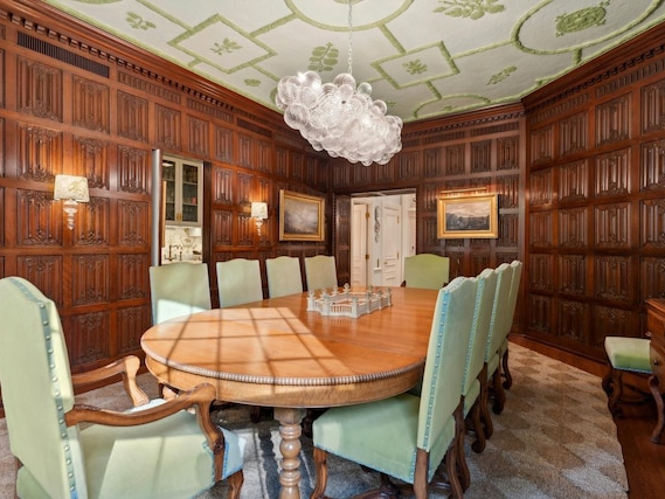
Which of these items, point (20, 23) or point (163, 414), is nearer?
point (163, 414)

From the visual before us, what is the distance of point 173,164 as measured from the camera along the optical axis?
425 centimetres

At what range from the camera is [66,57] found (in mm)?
3121

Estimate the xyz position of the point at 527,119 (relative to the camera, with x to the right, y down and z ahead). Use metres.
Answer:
(2.58, -1.71, 5.03)

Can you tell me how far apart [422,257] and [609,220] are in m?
1.98

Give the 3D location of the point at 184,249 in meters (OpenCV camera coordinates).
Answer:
(-1.89, 0.00, 4.73)

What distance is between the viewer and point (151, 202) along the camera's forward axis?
149 inches

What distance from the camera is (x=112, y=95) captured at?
3.45 metres

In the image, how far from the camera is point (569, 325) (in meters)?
4.44

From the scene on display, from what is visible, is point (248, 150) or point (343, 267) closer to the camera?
point (248, 150)

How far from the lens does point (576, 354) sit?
4286 mm

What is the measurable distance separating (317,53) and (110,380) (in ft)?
11.7

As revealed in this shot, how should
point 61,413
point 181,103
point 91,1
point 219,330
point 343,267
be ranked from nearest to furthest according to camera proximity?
point 61,413, point 219,330, point 91,1, point 181,103, point 343,267

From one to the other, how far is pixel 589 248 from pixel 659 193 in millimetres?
861

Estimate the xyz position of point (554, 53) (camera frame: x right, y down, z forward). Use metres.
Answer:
(2.19, -1.94, 3.77)

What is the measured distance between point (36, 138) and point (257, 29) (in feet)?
6.58

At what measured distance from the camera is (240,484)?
146 cm

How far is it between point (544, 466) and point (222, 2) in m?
3.76

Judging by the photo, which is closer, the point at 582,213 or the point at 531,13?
the point at 531,13

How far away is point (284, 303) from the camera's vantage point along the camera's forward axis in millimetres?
2931

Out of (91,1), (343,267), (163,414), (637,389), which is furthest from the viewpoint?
(343,267)

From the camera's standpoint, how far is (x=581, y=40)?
3.55 meters

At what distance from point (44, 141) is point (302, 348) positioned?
2865mm
